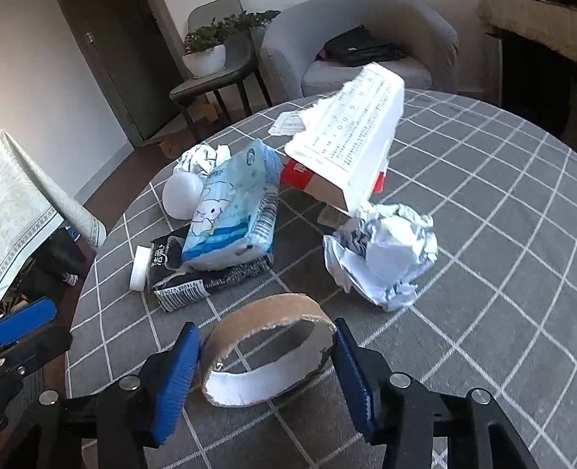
Quick one: the crumpled paper ball near (383, 252) or the white lid near (140, 268), which is farther out from the camera? Use a full sentence.
Depth comparison of the white lid near (140, 268) and the crumpled paper ball near (383, 252): the farther is the white lid.
What depth would a depth sensor at the camera report for the white ball near (182, 195)? Use a full sentence.
The estimated depth of the white ball near (182, 195) from the camera is 218mm.
Please compute the straight-line distance between the white lid near (140, 268) and the white ball near (182, 195). Use a full sentence.
The segment joining the white lid near (140, 268) and the white ball near (182, 195) has a length of 74mm.
Work out how far the blue tissue pack near (236, 214) is from the camera's viewpoint. Use a full sentence.
The scene depth at the blue tissue pack near (236, 214) is 152mm.
Work out how far the black wrapper near (194, 280) is from the camera's viewpoint. Use a full sentence.
The black wrapper near (194, 280) has a depth from the camera of 154mm.
How far from the camera would you say the surface at (443, 353) is? Use a full sentence.
Along the camera's viewing axis, the surface at (443, 353) is 111mm out.
Estimate the distance between the camera and the surface at (471, 169). Use a full sentence.
The surface at (471, 169) has a depth from the camera of 192mm.
